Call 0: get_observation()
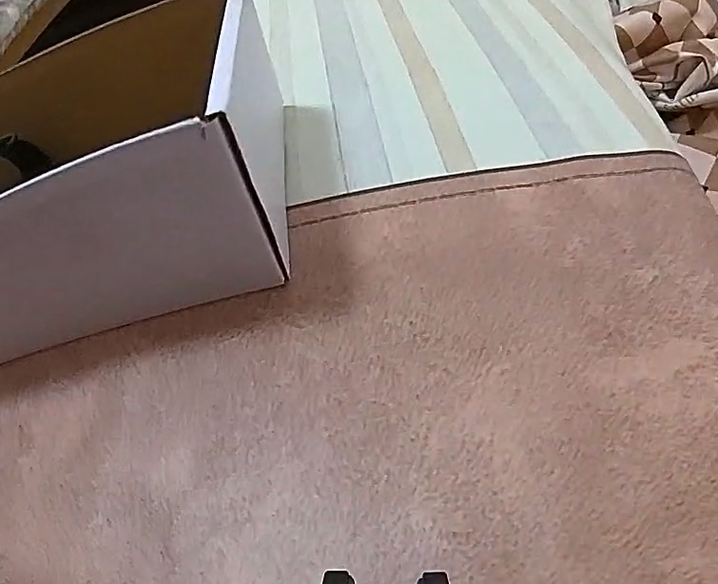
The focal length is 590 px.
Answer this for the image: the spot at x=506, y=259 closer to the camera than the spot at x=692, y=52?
Yes.
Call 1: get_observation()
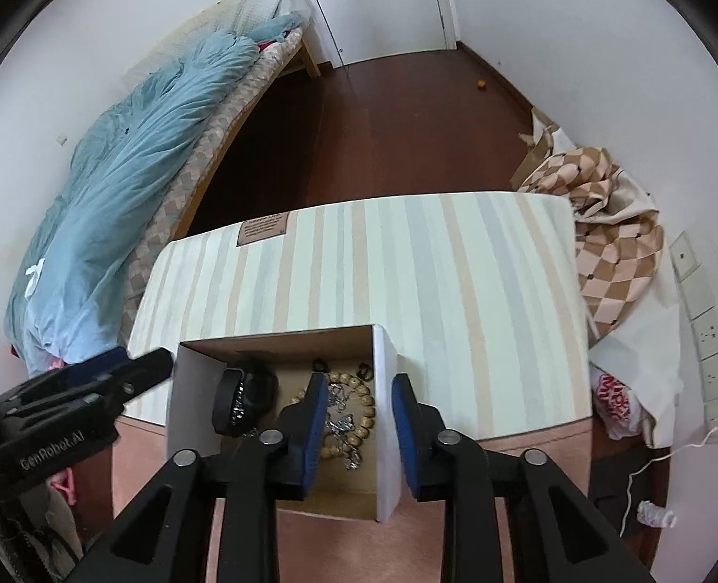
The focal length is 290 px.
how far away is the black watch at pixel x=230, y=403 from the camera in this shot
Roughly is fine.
Approx. 195mm.
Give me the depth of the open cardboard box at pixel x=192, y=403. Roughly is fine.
Approx. 212mm.
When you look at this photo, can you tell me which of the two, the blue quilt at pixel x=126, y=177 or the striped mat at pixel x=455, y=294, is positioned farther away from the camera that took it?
The blue quilt.
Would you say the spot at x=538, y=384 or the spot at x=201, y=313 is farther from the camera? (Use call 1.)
The spot at x=201, y=313.
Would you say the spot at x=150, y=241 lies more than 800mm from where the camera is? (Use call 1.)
No.
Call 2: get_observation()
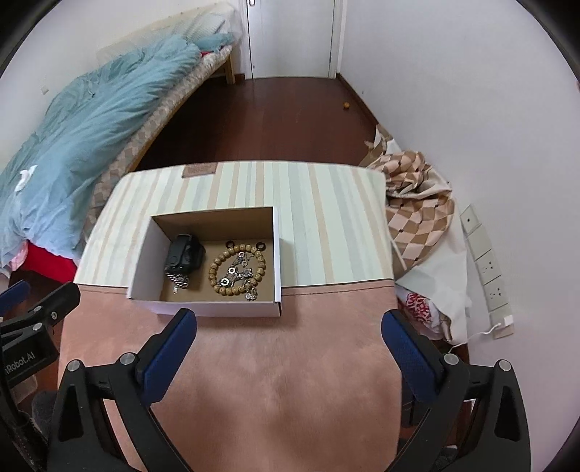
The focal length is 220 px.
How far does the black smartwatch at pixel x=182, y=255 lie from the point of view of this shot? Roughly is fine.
Approx. 259mm.
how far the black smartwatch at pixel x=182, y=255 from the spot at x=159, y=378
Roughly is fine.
Approx. 213mm.
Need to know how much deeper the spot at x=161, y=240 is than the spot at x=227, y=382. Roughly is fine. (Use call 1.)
Approx. 276mm.
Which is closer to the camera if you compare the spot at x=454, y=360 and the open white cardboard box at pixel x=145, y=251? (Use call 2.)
The spot at x=454, y=360.
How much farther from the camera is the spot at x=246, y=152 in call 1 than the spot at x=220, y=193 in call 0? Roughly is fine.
1186mm.
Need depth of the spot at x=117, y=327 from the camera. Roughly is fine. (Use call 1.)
Approx. 361mm.
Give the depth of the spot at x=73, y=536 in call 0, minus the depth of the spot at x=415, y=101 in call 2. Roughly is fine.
-598mm.
